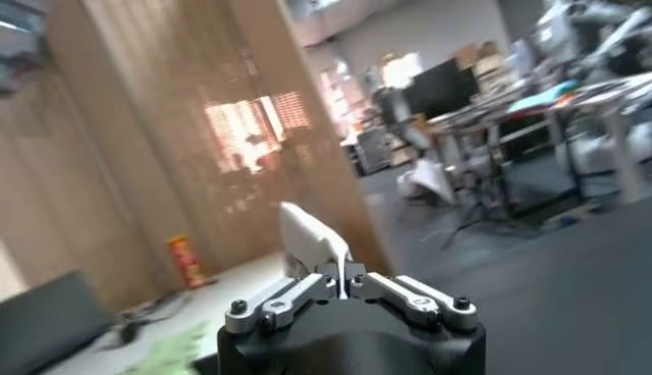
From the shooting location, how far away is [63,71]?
4.889 ft

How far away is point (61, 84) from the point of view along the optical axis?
4.897ft

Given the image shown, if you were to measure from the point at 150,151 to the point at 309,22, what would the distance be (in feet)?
18.96

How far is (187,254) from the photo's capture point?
4.161 feet

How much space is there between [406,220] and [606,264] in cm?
297.1

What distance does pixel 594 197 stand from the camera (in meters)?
2.23

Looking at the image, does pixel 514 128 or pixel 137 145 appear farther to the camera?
pixel 514 128

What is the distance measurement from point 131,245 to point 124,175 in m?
0.31

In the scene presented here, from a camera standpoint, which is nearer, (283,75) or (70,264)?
(283,75)

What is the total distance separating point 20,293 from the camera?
41.16 inches

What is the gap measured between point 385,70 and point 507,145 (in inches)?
128.03

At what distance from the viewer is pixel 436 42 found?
20.825 feet

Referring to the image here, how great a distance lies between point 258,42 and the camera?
1189 millimetres

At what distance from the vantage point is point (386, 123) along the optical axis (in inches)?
129.63

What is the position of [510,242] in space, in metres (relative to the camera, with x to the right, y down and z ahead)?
(1.222, 0.354, 2.205)

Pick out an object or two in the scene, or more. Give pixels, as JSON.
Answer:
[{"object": "white cloth", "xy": [312, 239]}]

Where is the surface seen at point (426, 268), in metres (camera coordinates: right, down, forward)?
(0.716, 0.573, 2.397)

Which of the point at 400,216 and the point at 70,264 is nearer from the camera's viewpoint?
the point at 70,264
